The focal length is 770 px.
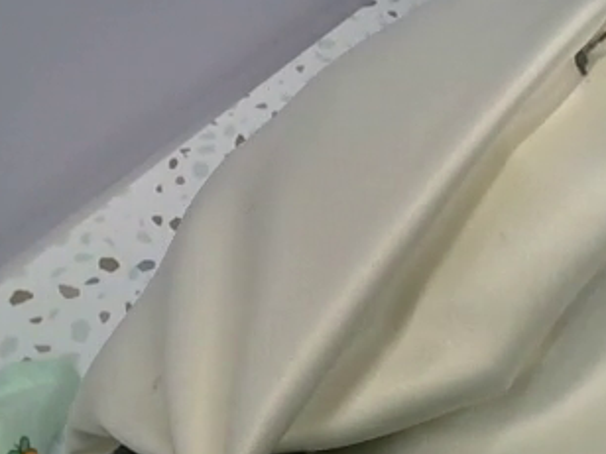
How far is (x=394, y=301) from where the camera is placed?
4.28 inches

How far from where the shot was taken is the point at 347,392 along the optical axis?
105 mm

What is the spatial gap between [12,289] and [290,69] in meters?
0.36

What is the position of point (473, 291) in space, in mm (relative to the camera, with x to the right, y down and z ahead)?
(25, 9, 113)

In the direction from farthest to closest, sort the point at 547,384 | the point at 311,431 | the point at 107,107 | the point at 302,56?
the point at 302,56 > the point at 107,107 > the point at 547,384 > the point at 311,431

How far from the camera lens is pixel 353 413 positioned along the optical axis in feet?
0.34

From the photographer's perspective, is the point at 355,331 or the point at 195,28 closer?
the point at 355,331

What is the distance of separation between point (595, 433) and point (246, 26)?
67.0 centimetres

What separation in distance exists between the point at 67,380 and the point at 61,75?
0.24 m

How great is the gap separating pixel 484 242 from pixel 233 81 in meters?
0.67

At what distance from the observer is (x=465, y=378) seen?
0.11 m

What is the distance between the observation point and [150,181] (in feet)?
2.31

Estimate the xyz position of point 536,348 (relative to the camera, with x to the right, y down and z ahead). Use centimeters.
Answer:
(3.6, 1.9, 12.0)

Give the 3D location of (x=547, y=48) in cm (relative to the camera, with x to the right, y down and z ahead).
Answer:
(3.7, -2.7, 11.9)

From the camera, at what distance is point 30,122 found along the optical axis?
60.2 cm

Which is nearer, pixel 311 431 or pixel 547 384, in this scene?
pixel 311 431

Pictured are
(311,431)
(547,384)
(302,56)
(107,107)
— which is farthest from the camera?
(302,56)

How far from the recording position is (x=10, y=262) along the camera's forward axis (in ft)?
2.13

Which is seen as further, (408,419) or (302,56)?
(302,56)

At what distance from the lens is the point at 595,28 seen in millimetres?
123

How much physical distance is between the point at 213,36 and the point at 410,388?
2.138ft

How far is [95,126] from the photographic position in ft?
2.16
